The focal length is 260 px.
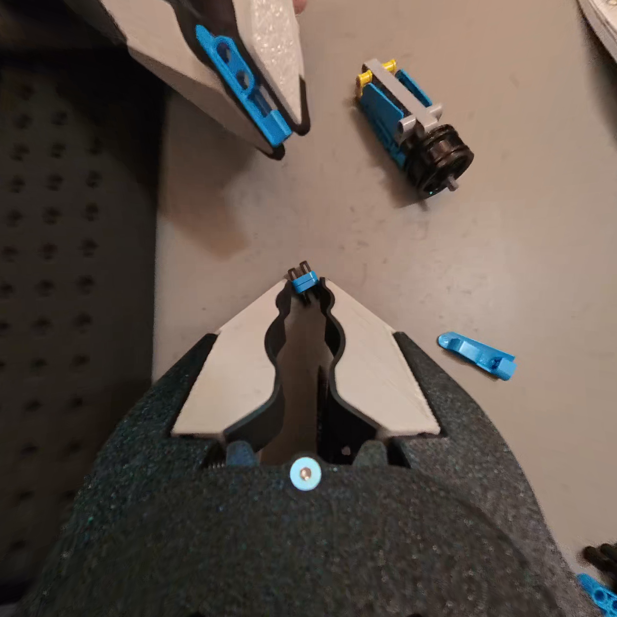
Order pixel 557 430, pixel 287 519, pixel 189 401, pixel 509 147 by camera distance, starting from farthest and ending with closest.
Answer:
pixel 509 147
pixel 557 430
pixel 189 401
pixel 287 519

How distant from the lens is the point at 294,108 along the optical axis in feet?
0.280

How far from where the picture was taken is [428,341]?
0.485 ft

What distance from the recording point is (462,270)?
15.3 centimetres

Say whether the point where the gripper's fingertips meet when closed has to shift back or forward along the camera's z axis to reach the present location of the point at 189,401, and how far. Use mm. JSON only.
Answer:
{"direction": "back", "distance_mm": 82}

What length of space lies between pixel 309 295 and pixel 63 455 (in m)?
0.151

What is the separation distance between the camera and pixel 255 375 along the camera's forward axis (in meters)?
0.078

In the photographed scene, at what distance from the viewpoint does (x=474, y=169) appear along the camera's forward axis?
161 millimetres

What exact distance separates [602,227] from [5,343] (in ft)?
1.123

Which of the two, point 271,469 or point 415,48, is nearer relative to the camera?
point 271,469

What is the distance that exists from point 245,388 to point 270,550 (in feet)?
0.124

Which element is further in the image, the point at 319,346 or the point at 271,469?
the point at 319,346

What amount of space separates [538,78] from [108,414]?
1.070 feet

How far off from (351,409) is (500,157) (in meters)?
0.187

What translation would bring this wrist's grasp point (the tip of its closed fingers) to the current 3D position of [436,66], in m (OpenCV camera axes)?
(0.087, -0.147, 0.021)

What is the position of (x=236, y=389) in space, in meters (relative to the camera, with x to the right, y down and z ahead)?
(-0.020, 0.023, 0.074)

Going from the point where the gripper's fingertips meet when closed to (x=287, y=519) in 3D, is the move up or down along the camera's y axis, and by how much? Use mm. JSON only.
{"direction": "down", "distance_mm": 52}

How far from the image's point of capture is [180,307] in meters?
0.159

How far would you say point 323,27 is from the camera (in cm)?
18.3

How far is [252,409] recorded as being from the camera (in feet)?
0.223

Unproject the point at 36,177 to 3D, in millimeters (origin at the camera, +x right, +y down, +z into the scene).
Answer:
(-162, -78, 154)

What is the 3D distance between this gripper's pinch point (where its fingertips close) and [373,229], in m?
0.053

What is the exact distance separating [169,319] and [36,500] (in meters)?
0.105

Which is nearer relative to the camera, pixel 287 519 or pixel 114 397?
pixel 287 519

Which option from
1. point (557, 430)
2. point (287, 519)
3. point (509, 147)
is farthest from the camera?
point (509, 147)

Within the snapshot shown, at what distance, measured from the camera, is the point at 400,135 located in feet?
0.477

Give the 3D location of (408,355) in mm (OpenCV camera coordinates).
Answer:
(33, 15, 84)
